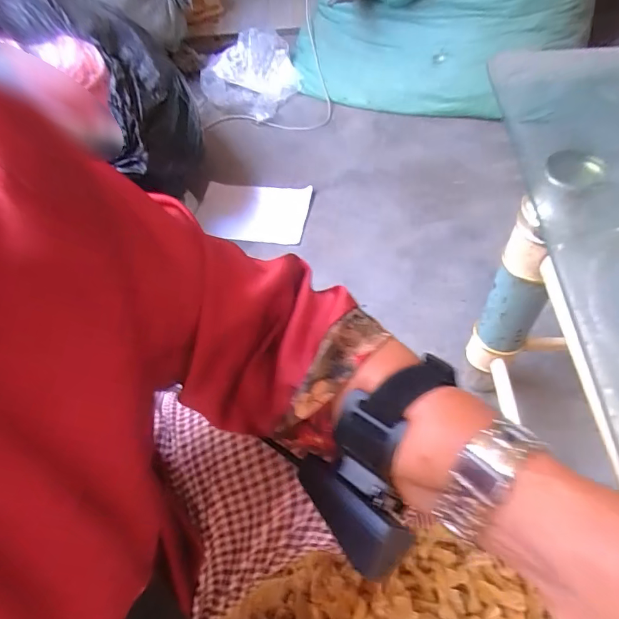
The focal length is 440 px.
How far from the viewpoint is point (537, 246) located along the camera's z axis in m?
0.506

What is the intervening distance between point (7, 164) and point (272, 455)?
0.808 feet

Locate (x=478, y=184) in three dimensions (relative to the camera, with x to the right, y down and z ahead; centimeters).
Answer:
(43.3, -32.2, 111.8)

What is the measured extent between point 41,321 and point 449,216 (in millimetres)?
1057

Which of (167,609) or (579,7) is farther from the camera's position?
(579,7)

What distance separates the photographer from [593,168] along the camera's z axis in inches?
18.03

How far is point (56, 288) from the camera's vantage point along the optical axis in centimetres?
15.9

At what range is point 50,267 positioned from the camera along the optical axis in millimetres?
154

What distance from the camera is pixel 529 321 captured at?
2.004ft

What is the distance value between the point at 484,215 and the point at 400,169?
0.253 meters

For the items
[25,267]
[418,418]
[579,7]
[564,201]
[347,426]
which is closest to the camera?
[25,267]

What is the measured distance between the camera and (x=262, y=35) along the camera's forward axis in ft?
4.332

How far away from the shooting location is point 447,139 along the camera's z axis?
123.9 centimetres

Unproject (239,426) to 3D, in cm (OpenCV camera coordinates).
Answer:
(-4.4, 7.4, 27.7)

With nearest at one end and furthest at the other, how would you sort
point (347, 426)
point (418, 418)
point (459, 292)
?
1. point (418, 418)
2. point (347, 426)
3. point (459, 292)

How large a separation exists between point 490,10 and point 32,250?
1.385m

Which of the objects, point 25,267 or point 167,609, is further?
point 167,609

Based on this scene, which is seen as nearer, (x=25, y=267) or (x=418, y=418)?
(x=25, y=267)

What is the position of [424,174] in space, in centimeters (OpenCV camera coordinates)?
(30.7, -35.8, 115.7)

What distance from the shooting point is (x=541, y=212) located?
47.8cm

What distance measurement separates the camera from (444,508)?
18.6 centimetres

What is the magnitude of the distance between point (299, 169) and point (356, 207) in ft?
0.762

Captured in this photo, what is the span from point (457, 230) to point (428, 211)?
0.091 metres
